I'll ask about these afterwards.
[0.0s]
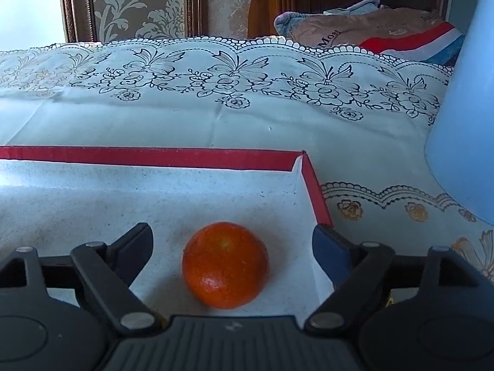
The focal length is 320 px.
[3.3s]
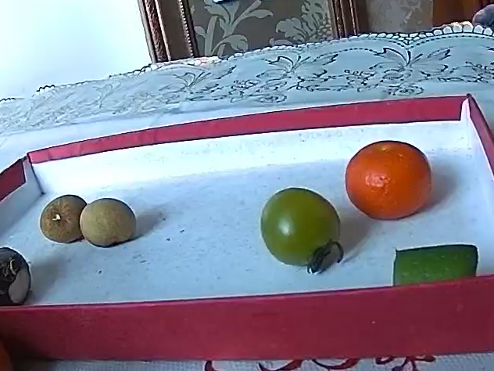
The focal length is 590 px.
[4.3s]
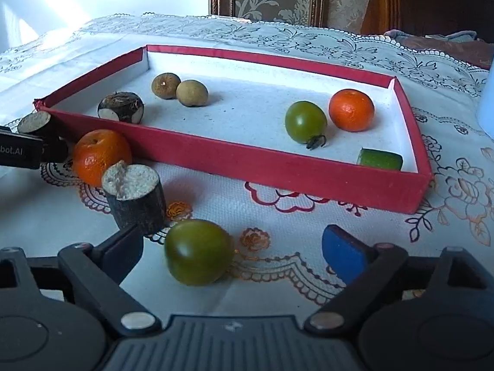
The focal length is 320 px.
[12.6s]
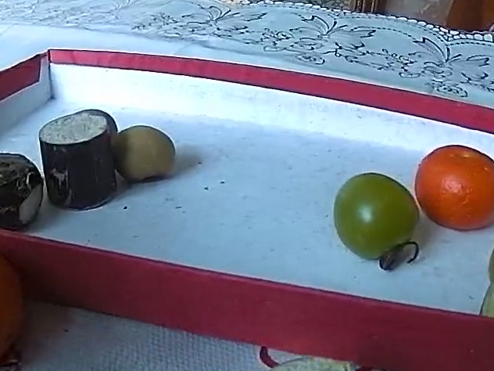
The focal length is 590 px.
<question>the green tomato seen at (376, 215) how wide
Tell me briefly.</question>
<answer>About 33 mm, judging by the image.</answer>
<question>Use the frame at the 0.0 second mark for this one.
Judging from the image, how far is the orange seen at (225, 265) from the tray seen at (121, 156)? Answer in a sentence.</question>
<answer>They're about 110 mm apart.</answer>
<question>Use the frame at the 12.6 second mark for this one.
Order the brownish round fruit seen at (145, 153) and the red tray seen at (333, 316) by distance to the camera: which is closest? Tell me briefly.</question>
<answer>Going with the red tray.</answer>
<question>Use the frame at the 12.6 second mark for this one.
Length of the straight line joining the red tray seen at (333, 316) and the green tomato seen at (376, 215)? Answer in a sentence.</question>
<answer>That's roughly 59 mm.</answer>
